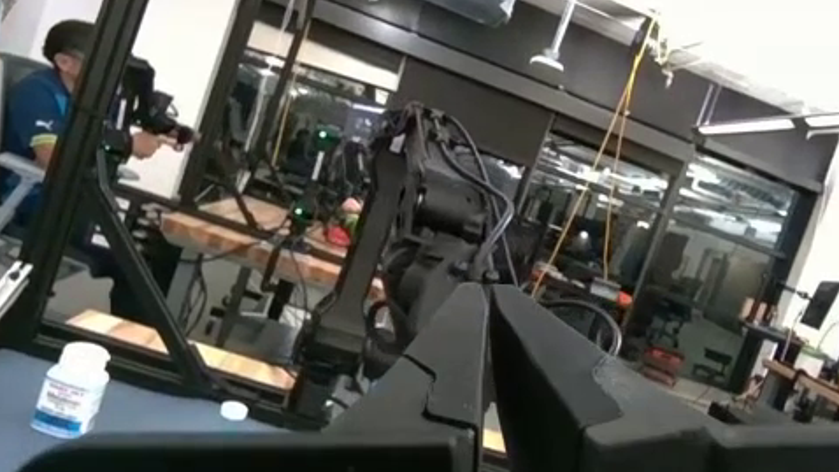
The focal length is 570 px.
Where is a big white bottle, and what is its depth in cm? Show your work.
Location: (71, 397)
Endpoints: (46, 380), (102, 399)
Size in pixels = √((102 - 46)² + (399 - 380)²) = 59 px
Real size ≈ 4.1 cm
Depth = focal length × real size / size in pixels = 570 × 4.1 / 59 = 39.6 cm
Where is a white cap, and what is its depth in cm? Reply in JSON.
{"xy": [234, 411], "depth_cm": 50.4}
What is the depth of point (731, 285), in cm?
151.1
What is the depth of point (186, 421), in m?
0.481
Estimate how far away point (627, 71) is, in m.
1.380
